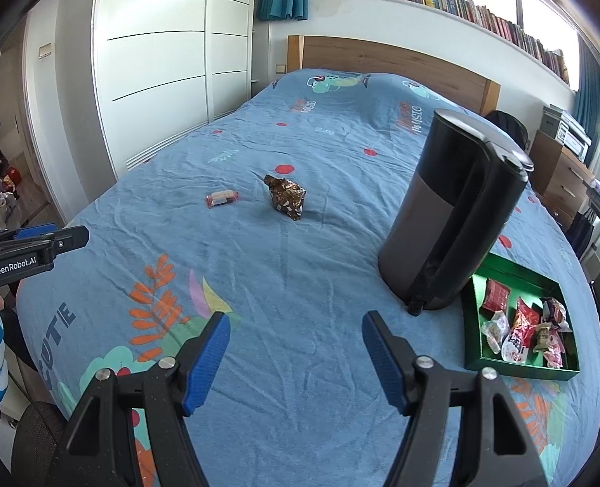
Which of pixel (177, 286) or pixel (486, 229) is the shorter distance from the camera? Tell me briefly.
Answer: Pixel (486, 229) is closer to the camera.
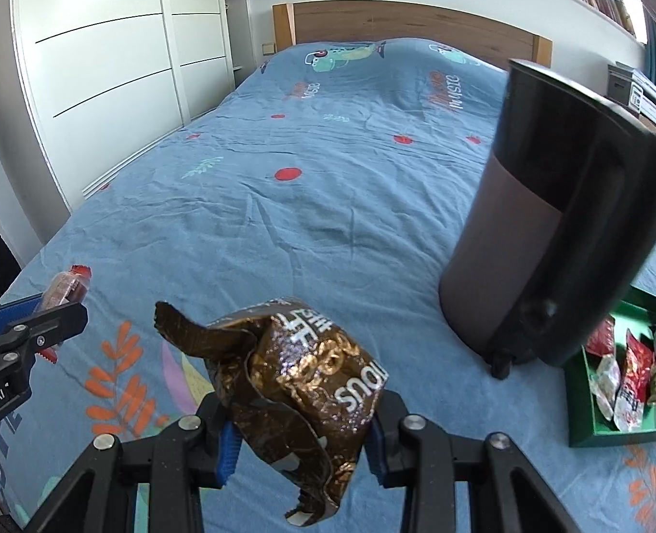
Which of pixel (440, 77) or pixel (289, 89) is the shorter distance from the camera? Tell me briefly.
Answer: Pixel (440, 77) is closer to the camera.
